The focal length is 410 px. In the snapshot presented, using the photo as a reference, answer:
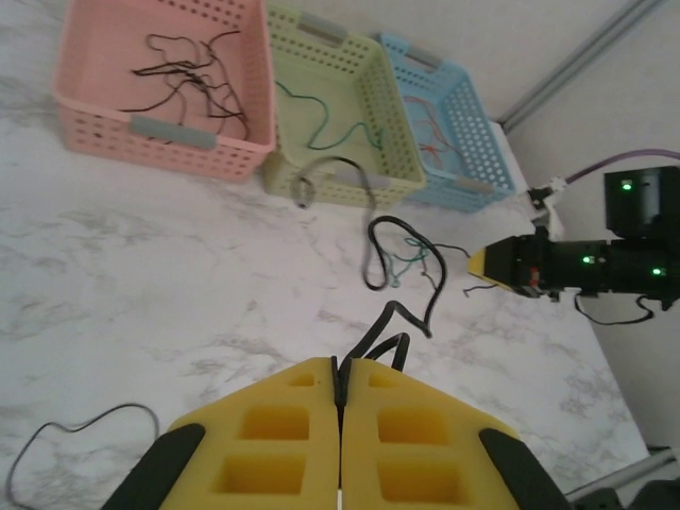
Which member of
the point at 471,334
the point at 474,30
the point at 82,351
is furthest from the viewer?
the point at 474,30

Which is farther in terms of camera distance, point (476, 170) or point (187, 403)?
point (476, 170)

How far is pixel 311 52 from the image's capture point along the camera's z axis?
0.657 m

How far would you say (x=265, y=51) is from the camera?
1.717 feet

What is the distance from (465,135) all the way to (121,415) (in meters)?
0.699

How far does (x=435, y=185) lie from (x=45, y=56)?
51.3 centimetres

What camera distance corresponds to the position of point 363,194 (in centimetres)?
56.1

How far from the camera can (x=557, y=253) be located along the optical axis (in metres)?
0.439

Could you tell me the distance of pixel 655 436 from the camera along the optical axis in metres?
0.720

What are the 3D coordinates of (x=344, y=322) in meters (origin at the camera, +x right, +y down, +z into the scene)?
(0.008, 0.082, 0.497)

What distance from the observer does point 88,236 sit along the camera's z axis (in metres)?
0.398

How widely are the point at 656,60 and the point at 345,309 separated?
2.417 feet

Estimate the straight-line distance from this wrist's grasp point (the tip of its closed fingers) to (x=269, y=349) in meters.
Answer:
0.356

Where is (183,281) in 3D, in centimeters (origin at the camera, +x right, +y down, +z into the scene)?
(-15.9, 2.8, 42.4)

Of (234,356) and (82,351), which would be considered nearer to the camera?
(82,351)

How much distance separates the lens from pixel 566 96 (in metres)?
0.880

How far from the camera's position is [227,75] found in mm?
576

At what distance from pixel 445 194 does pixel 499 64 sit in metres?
0.374

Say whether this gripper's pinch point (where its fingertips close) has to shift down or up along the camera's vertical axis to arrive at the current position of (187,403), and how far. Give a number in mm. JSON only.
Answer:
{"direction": "down", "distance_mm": 106}

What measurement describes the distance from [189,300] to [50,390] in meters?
0.136

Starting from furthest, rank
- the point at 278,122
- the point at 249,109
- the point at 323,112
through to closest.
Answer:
the point at 323,112 > the point at 249,109 > the point at 278,122

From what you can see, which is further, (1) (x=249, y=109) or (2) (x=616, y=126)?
(2) (x=616, y=126)

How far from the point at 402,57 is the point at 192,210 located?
48.8cm

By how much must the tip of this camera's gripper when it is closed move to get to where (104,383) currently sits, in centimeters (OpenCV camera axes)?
(-20.0, 8.0, 25.5)

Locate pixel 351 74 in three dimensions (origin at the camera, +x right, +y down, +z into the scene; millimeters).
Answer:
(22, -305, 704)

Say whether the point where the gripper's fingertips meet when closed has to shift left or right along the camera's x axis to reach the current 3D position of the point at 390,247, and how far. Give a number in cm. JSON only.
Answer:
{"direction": "right", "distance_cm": 7.4}

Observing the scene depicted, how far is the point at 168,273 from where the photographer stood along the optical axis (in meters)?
0.420
